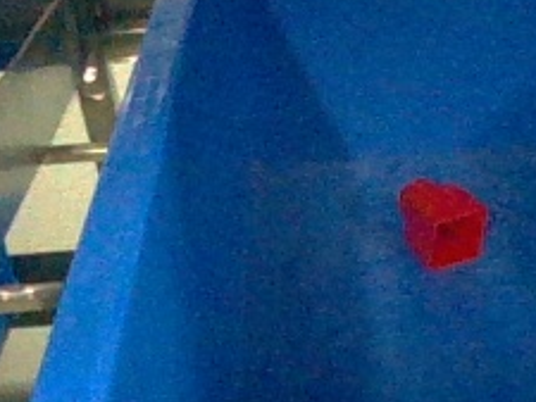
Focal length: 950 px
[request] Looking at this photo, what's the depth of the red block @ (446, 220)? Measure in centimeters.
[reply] 52.0 cm.
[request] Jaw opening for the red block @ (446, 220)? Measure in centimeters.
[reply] 4.6 cm.
